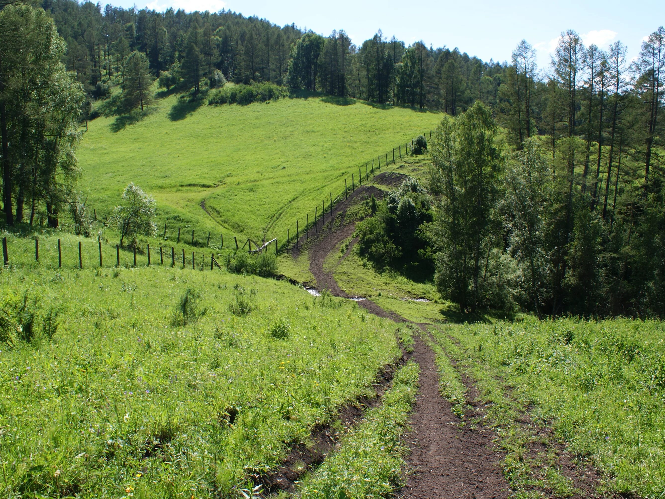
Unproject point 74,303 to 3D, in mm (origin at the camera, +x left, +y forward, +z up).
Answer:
(9066, 14005, -1899)

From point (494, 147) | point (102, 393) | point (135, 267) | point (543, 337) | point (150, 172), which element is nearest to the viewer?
point (102, 393)

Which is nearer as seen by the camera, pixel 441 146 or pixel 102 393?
pixel 102 393

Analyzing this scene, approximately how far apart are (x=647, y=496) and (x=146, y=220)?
4234cm

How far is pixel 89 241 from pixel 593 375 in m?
34.3

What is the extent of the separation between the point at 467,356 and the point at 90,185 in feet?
203

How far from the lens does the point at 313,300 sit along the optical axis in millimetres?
26158

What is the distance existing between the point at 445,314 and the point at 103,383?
28.3 meters

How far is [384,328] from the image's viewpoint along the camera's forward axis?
2064 cm

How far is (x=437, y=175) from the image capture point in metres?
33.3

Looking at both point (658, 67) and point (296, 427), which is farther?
point (658, 67)

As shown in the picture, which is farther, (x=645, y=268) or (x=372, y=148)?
(x=372, y=148)

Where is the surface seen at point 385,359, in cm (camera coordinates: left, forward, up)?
(-187, 1404, -390)

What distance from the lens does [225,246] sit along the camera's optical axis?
45.8 m

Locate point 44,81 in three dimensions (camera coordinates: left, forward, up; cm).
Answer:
(2509, 3469, 1459)

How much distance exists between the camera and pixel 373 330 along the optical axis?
1809 cm

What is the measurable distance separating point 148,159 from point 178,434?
7808 cm

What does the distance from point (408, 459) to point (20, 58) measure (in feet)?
132

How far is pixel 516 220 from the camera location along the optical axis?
34.1 metres

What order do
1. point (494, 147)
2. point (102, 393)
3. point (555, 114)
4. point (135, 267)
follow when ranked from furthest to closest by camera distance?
point (555, 114), point (494, 147), point (135, 267), point (102, 393)

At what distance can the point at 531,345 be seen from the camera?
48.6ft

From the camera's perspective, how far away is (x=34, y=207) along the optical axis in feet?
121

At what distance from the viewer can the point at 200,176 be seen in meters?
67.2
